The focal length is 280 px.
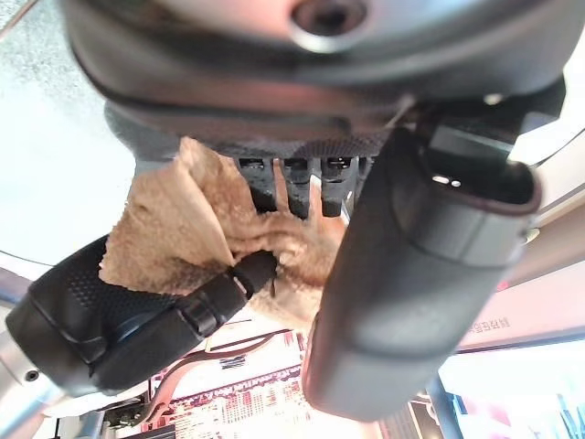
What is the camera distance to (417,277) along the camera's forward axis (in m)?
0.065

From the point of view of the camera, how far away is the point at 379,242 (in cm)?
6.8

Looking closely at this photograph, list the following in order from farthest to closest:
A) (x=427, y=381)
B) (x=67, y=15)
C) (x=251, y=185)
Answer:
(x=251, y=185) > (x=427, y=381) > (x=67, y=15)

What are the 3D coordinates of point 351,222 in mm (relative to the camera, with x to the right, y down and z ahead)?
(12, -2, 76)

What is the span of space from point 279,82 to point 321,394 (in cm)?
9.7

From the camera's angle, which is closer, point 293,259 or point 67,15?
point 67,15

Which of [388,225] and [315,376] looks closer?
[388,225]

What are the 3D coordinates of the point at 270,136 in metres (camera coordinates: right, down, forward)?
(-0.009, -0.024, 0.070)

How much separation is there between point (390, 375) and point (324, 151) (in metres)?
0.068

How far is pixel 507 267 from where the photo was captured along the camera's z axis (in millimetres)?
66

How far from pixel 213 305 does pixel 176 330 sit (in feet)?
0.078

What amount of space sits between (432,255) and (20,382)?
223 millimetres

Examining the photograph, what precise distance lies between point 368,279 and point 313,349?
3.9 cm

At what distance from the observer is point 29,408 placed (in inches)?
6.03

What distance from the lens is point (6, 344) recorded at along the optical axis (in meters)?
0.155

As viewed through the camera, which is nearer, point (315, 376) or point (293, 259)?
point (315, 376)

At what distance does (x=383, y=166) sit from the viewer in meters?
0.066

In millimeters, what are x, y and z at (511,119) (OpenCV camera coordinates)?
(41, -23, 56)

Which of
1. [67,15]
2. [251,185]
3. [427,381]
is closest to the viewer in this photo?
[67,15]

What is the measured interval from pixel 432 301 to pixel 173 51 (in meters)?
0.076

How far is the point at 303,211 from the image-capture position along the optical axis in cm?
16.3

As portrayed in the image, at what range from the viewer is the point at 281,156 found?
0.088 m

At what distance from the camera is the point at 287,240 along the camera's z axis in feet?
0.551
